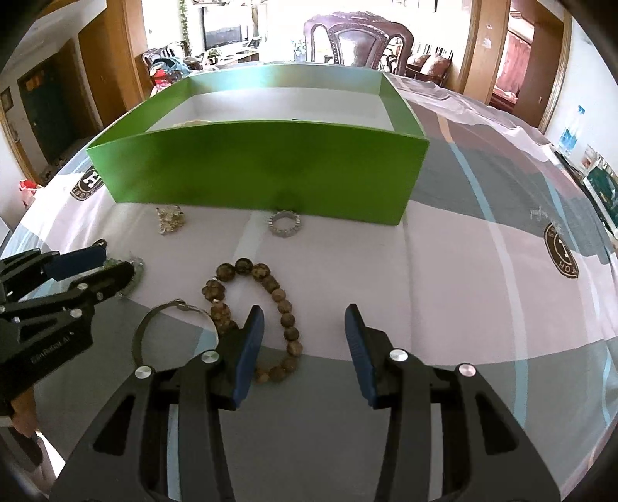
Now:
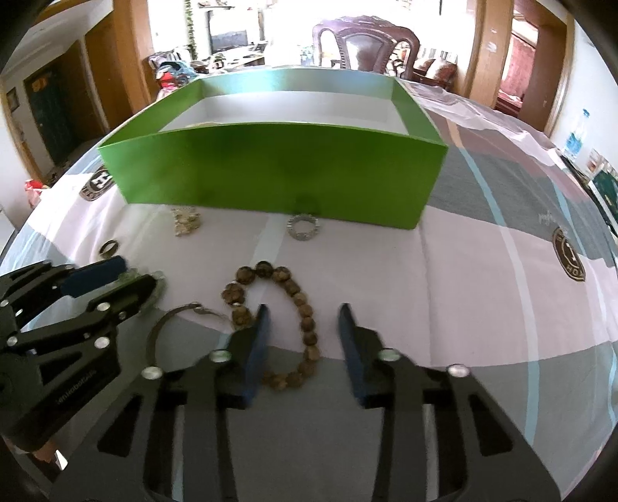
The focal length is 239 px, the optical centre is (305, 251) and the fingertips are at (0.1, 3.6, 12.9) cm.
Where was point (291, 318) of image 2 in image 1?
[271, 314]
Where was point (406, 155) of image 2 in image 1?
[389, 150]
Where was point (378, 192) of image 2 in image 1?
[360, 188]
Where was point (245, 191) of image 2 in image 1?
[227, 189]
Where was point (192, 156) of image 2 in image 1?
[178, 155]
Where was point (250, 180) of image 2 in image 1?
[232, 178]
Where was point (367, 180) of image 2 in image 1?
[347, 176]
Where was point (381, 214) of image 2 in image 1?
[364, 210]
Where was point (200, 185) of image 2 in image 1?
[186, 183]
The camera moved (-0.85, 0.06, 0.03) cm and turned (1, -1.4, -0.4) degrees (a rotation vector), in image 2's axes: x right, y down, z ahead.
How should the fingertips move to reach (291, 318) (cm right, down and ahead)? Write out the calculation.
Match in image 1: (271, 314)
Lens distortion: small
Without the rotation = (271, 314) rotated by (-1, 1.4, 0.4) degrees = (276, 318)
Shift in x = 276 - 291 = -15 px
Pixels from centre = 276 - 305 = -29 px
Depth = (focal length × move right - pixels from centre × move ahead) / shift = (239 × (-0.85) - (-29) × 0.03) / (-15) = (-203.15 - (-0.87)) / (-15) = -202.28 / (-15) = 13.5 cm
Right of the camera = (x - centre x) × depth / focal length = (291 - 305) × 13.5 / 239 = -0.8 cm
Down from the camera = (y - centre y) × depth / focal length = (318 - 251) × 13.5 / 239 = 3.8 cm
From the fingertips = (right, down, depth) - fingertips = (-0.8, 3.8, 13.5) - (0.1, 3.6, 12.9) = (-0.9, 0.2, 0.6) cm
Between the fingers? yes
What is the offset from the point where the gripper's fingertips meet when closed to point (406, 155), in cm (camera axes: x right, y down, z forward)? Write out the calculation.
Match in image 1: (389, 150)
Lens distortion: too large to triangulate
Depth ≈ 12.0 cm
Right of the camera ≈ 5.8 cm
Down from the camera ≈ -5.5 cm
From the fingertips = (right, down, depth) - fingertips = (5.8, -5.5, 12.0) - (0.1, 3.6, 12.9) = (5.7, -9.1, -0.9) cm
Between the fingers? no
